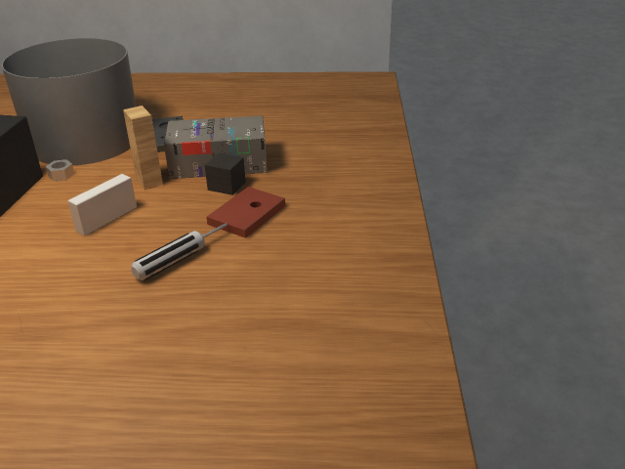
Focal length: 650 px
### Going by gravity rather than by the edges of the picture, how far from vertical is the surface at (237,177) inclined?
0 deg

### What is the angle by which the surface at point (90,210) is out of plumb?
0 deg

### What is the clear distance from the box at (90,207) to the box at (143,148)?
3 cm

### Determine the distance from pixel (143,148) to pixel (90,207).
9 cm

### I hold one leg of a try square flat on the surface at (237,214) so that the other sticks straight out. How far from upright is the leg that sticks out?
0 deg

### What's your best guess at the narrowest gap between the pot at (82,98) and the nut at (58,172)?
1 cm

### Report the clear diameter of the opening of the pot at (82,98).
14 cm

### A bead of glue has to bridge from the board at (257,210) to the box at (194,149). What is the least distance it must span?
5 cm

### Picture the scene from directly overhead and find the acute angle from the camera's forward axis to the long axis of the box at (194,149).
85 deg

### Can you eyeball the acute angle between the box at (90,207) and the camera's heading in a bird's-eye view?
38 deg

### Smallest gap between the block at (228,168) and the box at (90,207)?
8 cm

